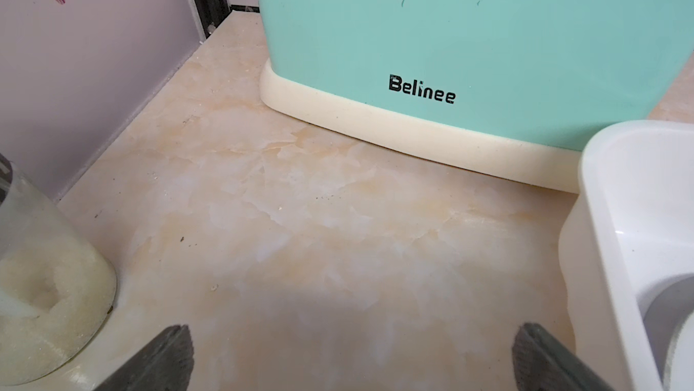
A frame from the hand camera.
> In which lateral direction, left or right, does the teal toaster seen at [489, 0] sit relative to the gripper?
Right.
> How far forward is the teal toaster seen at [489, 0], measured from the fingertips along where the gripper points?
11.9 cm.
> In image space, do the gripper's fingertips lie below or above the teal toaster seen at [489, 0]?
Below.
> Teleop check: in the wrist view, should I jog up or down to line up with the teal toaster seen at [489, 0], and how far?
7.3 cm up.
